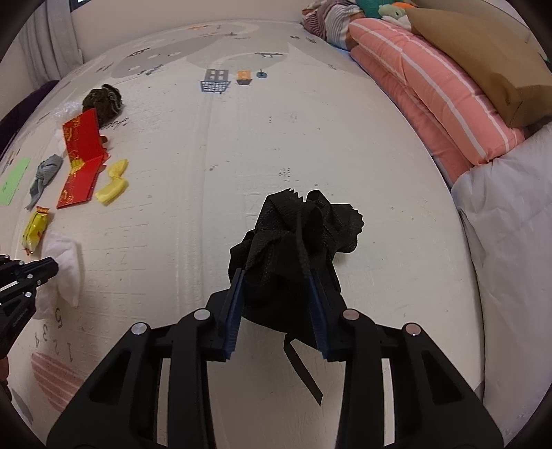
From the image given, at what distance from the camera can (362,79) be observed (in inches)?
16.25

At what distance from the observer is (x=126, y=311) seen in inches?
6.33

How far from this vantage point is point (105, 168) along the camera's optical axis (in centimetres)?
23.2

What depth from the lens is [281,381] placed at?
151 mm

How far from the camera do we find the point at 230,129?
275 millimetres

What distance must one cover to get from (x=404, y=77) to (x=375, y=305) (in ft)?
1.458

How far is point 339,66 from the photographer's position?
43.7cm

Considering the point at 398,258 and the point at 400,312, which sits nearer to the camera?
the point at 400,312

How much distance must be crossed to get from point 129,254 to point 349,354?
22.1cm

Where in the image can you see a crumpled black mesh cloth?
(297,242)

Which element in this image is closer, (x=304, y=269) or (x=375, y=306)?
(x=304, y=269)

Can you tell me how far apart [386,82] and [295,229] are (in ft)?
1.665

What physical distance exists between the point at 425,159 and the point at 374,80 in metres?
0.297

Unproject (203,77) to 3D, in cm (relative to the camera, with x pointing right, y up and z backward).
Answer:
(-14.3, 28.5, -33.2)

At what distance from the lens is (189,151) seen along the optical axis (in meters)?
0.252

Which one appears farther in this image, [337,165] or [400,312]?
[337,165]

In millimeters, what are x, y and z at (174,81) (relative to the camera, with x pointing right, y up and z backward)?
(-205, 285, -326)

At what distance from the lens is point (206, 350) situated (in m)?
0.066
